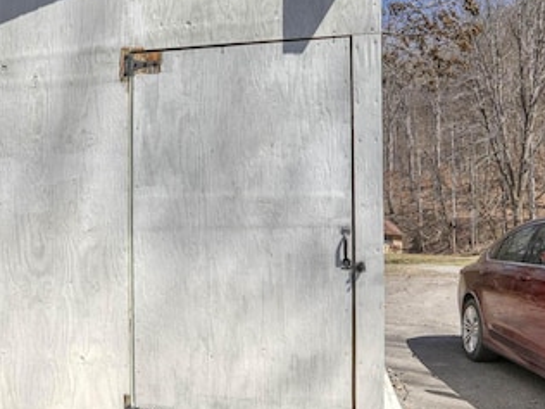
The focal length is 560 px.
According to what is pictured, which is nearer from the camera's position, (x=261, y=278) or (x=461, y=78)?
(x=261, y=278)

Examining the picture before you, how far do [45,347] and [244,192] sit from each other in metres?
1.54

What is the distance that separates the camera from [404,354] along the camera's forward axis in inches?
241

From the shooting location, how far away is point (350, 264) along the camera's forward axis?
3040 mm

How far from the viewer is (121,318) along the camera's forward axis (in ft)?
10.6

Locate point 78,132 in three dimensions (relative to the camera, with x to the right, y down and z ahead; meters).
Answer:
(-1.16, -0.42, 3.40)

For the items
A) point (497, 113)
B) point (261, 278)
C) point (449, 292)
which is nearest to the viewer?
point (261, 278)

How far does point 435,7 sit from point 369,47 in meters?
8.12

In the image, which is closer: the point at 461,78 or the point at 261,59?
the point at 261,59

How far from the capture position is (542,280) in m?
4.50

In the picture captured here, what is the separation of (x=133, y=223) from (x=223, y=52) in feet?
3.63

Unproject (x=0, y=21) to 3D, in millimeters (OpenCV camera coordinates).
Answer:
(-1684, -1118, 3575)

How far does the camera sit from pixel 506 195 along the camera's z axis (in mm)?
27670

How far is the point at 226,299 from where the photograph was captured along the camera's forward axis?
3.15 metres

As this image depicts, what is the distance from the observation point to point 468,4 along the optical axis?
10.2 m

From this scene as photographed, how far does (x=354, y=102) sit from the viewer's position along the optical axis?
3124mm

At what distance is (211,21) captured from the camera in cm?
334

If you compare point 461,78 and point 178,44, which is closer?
point 178,44

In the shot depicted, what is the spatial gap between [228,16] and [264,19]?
213 mm

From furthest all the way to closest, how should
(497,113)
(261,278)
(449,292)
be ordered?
(497,113) → (449,292) → (261,278)

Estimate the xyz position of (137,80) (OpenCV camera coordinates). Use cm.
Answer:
(-80, -72, 338)

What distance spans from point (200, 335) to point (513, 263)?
3.29m

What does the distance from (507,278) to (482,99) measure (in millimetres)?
22989
